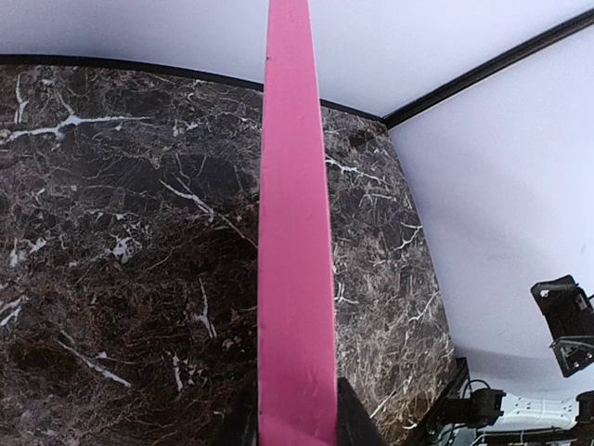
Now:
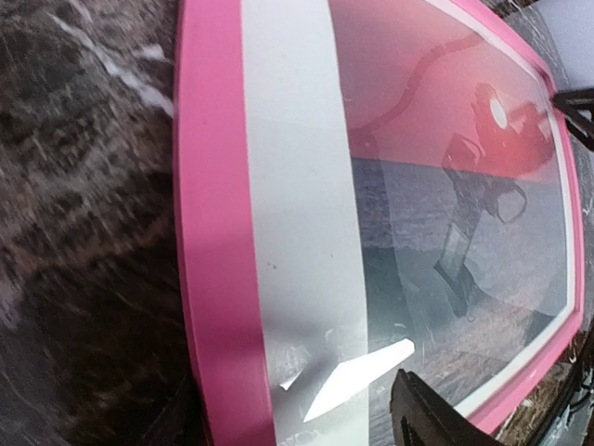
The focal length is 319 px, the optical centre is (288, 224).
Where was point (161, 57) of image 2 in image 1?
[106, 357]
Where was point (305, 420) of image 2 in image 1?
out of view
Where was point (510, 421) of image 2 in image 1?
out of view
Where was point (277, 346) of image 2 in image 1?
out of view
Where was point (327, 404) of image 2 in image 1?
out of view
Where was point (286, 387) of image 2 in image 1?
out of view
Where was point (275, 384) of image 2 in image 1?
out of view
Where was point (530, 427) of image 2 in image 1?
out of view
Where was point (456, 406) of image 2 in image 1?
out of view
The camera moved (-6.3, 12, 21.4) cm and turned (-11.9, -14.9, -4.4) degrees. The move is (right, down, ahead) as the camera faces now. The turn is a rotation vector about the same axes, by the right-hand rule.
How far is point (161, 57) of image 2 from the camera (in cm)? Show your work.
Same point in image 1: (106, 357)
Lens distortion: too large to triangulate
Depth ≈ 10.0 cm
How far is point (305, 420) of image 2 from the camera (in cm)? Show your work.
Same point in image 1: out of view, so can't triangulate
Depth ≈ 11.0 cm
